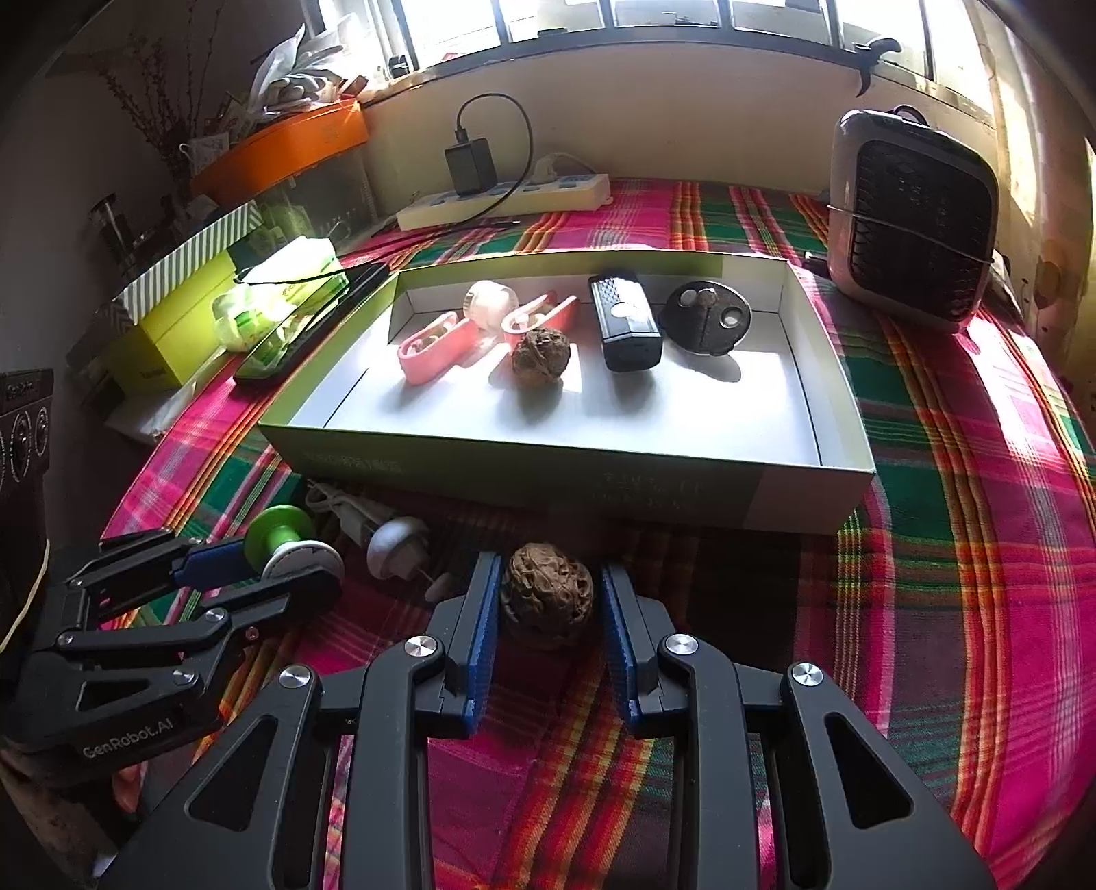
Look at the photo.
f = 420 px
1. To focus on the black remote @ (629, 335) instead of the walnut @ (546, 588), should a photographer set the lens farther or nearer?
A. farther
B. nearer
A
2. With the camera held level facing north, which way from centre lies the shallow box @ (751, 437), east or west?
A. east
B. west
A
